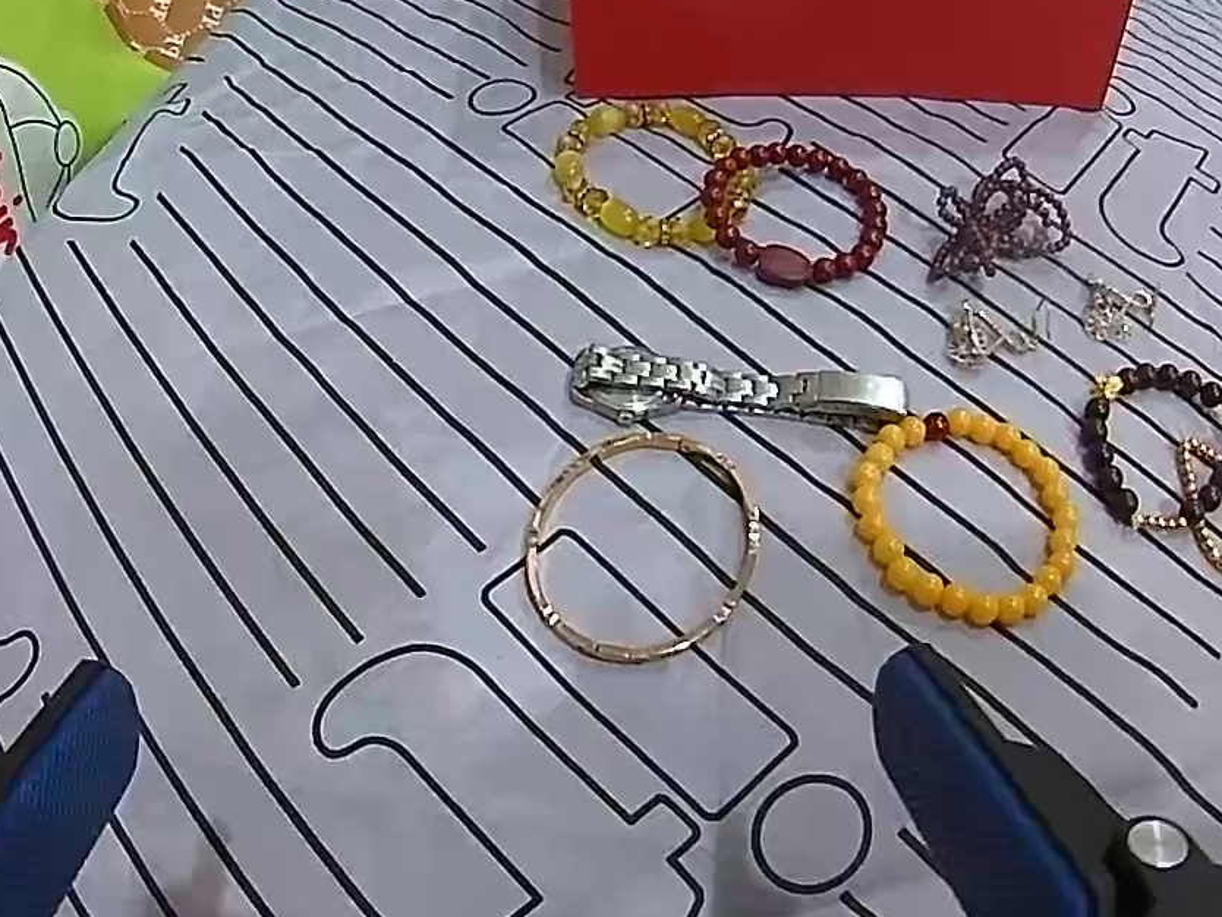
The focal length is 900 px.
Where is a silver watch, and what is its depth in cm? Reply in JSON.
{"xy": [733, 385], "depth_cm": 23.7}
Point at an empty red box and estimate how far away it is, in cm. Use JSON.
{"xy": [843, 24], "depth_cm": 29.5}
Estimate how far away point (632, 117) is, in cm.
31.4
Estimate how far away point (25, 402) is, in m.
0.25
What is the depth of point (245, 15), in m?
0.40
